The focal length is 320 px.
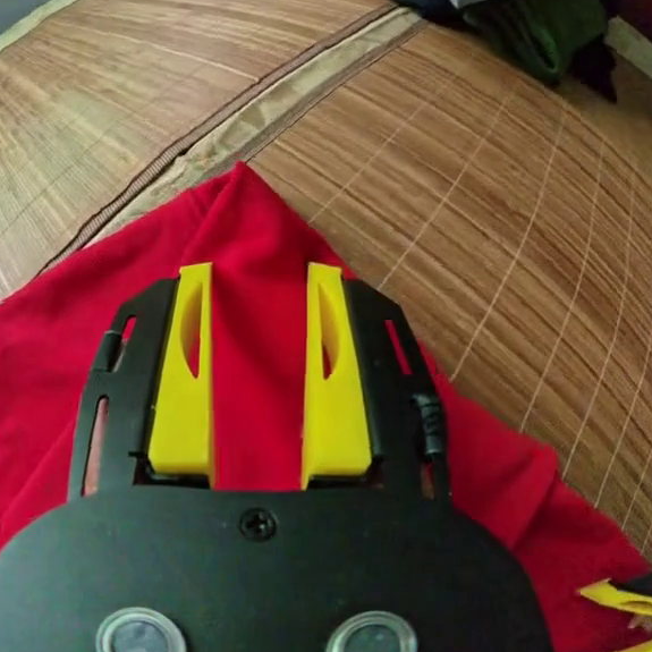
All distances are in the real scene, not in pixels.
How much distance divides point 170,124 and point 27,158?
0.17m

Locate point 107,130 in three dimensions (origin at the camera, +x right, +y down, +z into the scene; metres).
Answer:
(-0.191, -0.173, 0.204)

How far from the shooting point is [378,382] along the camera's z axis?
0.09 m

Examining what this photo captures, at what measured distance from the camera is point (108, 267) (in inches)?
6.50

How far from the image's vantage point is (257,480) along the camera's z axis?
15.3 centimetres

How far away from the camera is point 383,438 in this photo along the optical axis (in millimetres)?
75

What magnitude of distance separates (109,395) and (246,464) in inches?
4.02

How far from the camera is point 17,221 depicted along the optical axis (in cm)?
17.5

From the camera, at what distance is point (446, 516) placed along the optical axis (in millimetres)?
57

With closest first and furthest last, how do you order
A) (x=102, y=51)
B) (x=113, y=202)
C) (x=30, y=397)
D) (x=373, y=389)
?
(x=373, y=389)
(x=30, y=397)
(x=113, y=202)
(x=102, y=51)

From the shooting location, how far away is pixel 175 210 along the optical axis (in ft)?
0.57

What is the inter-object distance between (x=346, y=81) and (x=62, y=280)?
0.29 m

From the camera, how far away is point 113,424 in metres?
0.06

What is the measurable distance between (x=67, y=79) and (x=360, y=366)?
1.499 ft

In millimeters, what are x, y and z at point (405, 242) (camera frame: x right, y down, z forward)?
(53, -53, 203)

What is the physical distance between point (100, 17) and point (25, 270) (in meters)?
0.49

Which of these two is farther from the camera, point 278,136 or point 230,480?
point 278,136

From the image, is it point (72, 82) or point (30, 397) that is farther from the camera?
point (72, 82)

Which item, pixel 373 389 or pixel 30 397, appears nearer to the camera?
pixel 373 389

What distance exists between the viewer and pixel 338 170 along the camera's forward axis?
8.34 inches

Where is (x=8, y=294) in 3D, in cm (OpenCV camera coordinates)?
(-23.7, -1.4, 16.1)

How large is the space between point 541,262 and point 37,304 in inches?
14.03

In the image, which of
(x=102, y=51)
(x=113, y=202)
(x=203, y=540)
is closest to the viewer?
(x=203, y=540)
